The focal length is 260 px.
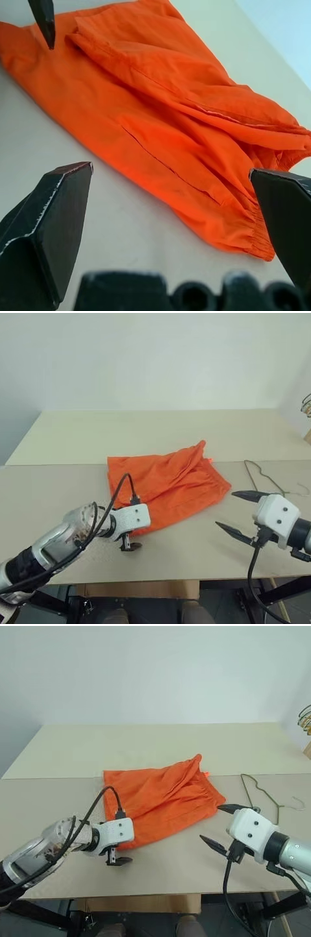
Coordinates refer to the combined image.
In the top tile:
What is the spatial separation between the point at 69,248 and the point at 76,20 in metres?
0.27

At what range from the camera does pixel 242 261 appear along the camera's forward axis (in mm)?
265

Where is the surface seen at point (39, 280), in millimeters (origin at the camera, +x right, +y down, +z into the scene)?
(-28, 31, 62)

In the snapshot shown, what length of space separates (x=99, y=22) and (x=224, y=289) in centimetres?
31.4

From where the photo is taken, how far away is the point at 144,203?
0.795 ft

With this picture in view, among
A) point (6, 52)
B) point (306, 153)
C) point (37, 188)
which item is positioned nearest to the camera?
point (37, 188)

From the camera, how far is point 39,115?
23.3 cm

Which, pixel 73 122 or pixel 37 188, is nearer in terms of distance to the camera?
pixel 37 188

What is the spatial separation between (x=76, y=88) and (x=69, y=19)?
0.313ft

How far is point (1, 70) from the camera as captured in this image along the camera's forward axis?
0.24m

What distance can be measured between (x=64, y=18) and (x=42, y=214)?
28.6 centimetres

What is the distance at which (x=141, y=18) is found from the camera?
322 mm

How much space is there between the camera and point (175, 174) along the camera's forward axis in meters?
0.25

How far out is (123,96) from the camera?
0.27 metres

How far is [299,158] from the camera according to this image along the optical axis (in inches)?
12.39

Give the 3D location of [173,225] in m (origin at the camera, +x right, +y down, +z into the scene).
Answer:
(0.017, 0.067, 0.246)

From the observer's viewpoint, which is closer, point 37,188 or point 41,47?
point 37,188

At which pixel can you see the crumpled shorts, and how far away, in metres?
[165, 123], 0.270 metres
